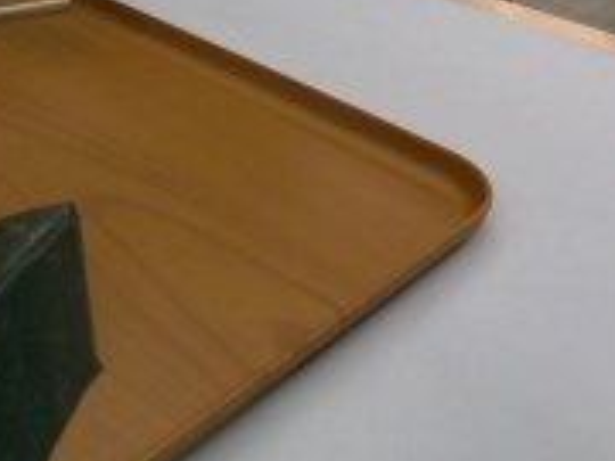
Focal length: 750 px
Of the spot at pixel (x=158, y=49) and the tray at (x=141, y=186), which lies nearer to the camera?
The tray at (x=141, y=186).
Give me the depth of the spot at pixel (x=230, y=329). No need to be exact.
Approx. 23 centimeters.
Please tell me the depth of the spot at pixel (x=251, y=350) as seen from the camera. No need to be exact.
Approx. 23 centimeters.
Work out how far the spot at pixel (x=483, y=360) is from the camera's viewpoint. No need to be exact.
Approx. 23 centimeters.
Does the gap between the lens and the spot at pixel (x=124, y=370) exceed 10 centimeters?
Yes.
